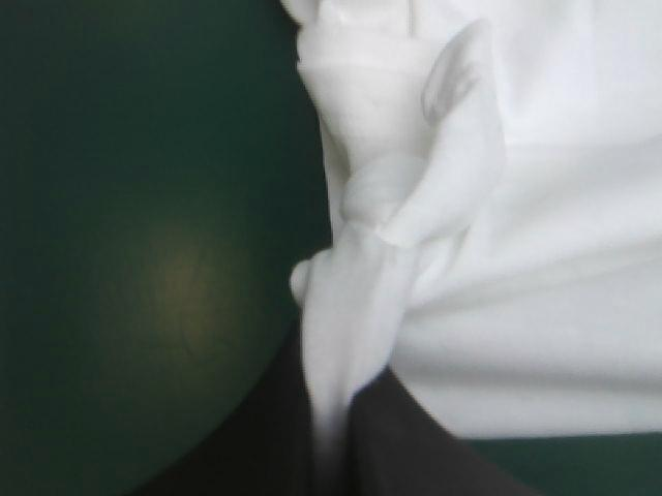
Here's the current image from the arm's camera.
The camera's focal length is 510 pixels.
### Where along the depth axis is the spot at column 33, row 222, counting from the camera?
234 millimetres

### does the spot at column 62, row 105 sit further than 100 millimetres away from the lens
(Y/N)
Y

### Camera distance of the spot at column 215, row 264?
223 millimetres

### I'm wondering how far the spot at column 33, row 222 is from the spot at column 104, row 367.
73 millimetres

### Report the depth value at the spot at column 282, row 92.
216 millimetres

